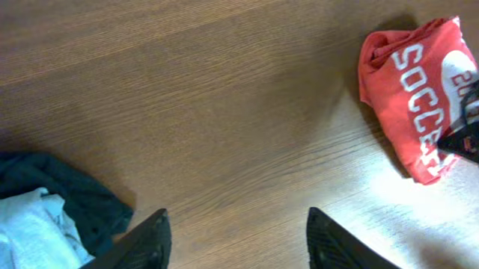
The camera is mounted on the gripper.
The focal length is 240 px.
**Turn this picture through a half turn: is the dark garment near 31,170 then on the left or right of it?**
Right

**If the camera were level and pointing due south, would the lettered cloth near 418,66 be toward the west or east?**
West

